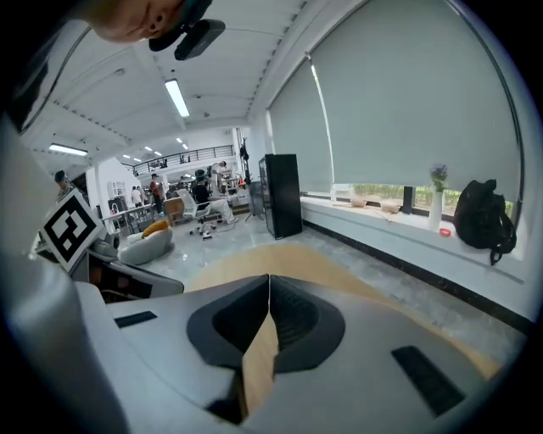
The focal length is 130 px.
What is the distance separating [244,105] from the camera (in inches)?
107.19

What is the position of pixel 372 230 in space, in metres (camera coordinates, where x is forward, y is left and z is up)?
(0.911, -0.837, -0.137)

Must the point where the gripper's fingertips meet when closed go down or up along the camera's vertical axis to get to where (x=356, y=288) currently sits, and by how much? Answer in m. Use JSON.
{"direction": "down", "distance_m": 0.139}

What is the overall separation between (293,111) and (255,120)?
158.5 centimetres

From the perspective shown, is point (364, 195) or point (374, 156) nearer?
point (374, 156)

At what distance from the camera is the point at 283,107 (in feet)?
6.541

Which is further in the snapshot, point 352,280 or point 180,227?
point 180,227

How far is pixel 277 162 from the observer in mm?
1405

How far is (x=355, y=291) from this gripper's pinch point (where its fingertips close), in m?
0.300

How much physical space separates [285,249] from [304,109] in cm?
202.2

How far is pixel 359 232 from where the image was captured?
3.433 ft

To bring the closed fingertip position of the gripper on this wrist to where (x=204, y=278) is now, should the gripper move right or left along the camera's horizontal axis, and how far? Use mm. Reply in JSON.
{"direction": "left", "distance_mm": 230}

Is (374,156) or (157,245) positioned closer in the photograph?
(374,156)

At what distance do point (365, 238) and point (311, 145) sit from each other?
1.400 meters

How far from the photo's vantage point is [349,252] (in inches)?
43.46

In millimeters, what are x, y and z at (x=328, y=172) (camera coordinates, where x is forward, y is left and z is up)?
(1517, -722, 529)

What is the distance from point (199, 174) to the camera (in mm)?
2197

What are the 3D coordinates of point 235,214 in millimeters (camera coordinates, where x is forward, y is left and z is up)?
(3353, 985, -6)

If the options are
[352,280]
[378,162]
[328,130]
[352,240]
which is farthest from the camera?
[328,130]

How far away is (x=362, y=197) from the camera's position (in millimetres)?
1172

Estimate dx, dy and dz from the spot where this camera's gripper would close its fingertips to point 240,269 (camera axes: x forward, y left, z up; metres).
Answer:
(0.319, 0.105, -0.143)

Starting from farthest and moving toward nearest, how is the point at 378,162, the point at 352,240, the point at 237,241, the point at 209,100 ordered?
the point at 209,100 → the point at 237,241 → the point at 352,240 → the point at 378,162

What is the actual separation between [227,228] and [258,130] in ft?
8.264

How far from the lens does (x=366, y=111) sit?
0.821 m

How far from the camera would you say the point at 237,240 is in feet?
5.726

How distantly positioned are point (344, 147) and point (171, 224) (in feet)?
13.739

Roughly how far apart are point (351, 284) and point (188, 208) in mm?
2537
